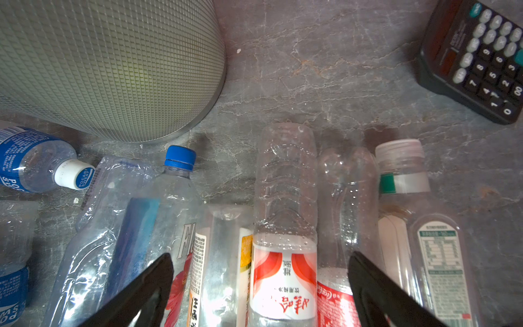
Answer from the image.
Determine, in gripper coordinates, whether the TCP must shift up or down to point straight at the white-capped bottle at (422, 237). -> down
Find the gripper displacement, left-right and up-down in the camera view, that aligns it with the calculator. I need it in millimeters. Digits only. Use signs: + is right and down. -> [251, -97]
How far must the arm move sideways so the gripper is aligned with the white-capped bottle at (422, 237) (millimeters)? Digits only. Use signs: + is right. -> 138
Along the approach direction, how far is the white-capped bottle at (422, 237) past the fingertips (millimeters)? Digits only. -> 50
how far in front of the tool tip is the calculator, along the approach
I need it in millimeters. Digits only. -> 187
